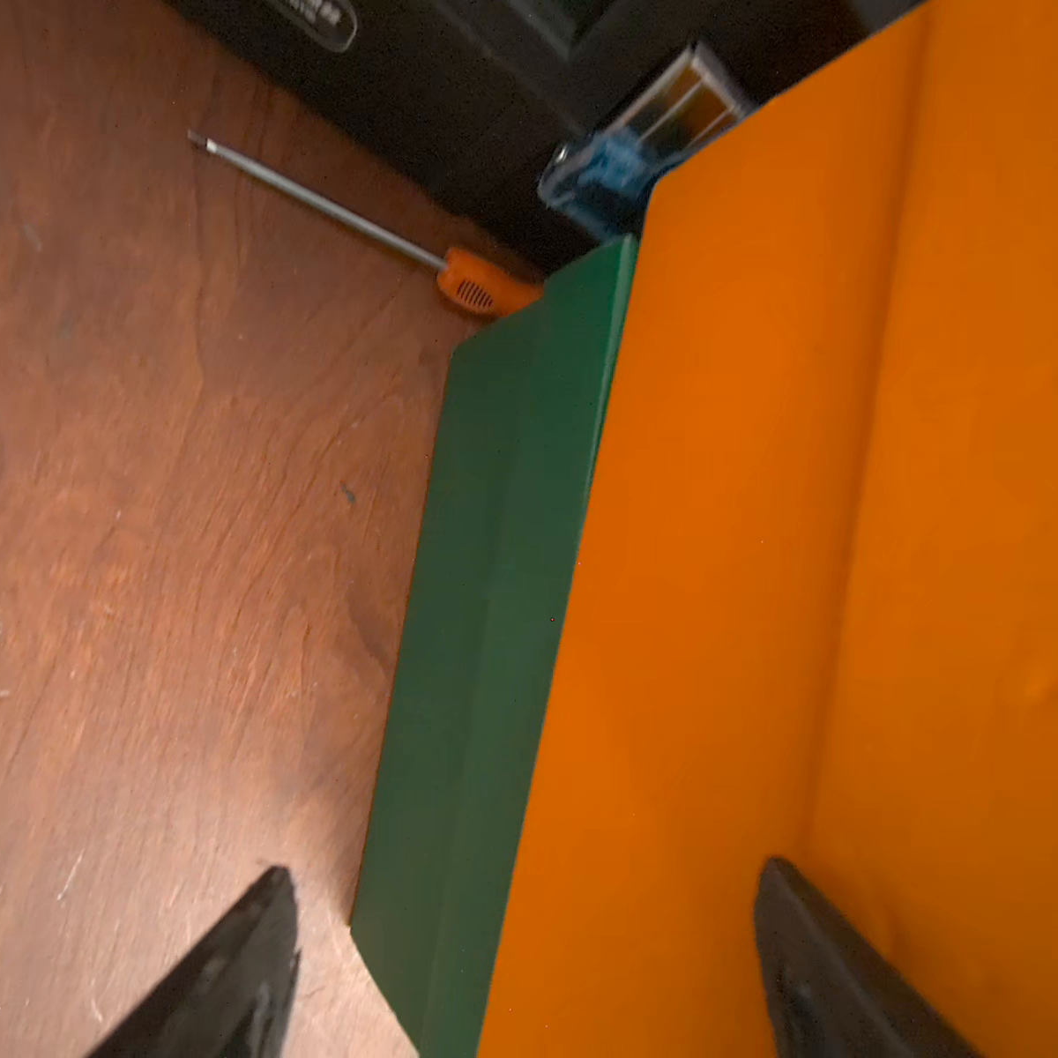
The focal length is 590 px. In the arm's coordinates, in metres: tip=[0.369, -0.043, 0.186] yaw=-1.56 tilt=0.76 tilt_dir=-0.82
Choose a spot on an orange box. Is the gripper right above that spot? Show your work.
Orange box: pixel (843, 549)
Going straight down, the gripper lands at: (287, 681)
Gap right in the image ≈ 0.044 m
Gap up in the image ≈ 0.049 m
Image right, in the arm's axes = (cos(yaw), sin(yaw)) = (cos(-1.56), sin(-1.56)) = (0.011, -1.000)
Image up, in the arm's axes = (-sin(yaw), cos(yaw)) = (1.000, 0.011)
Move = gap right × image right + gap up × image up = 0.044 × (0.011, -1.000) + 0.049 × (1.000, 0.011) = (0.049, -0.043) m
New position = tip + move = (0.369, -0.043) + (0.049, -0.043) = (0.418, -0.086) m
Distance to move = √(0.049² + (-0.043)²) = 0.065 m
Lined up (within 0.02 m)? 0.065 ≥ 0.02, so no
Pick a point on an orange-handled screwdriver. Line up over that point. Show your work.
Orange-handled screwdriver: pixel (477, 289)
Going straight down, the gripper lands at: (287, 681)
Gap right in the image ≈ 0.076 m
Gap up in the image ≈ 0.156 m
Image right, in the arm's axes = (cos(yaw), sin(yaw)) = (cos(-1.56), sin(-1.56)) = (0.011, -1.000)
Image up, in the arm's axes = (-sin(yaw), cos(yaw)) = (1.000, 0.011)
Move = gap right × image right + gap up × image up = 0.076 × (0.011, -1.000) + 0.156 × (1.000, 0.011) = (0.157, -0.074) m
New position = tip + move = (0.369, -0.043) + (0.157, -0.074) = (0.526, -0.117) m
Distance to move = √(0.157² + (-0.074)²) = 0.174 m
Lined up before moving (within 0.02 m)? 0.174 ≥ 0.02, so no
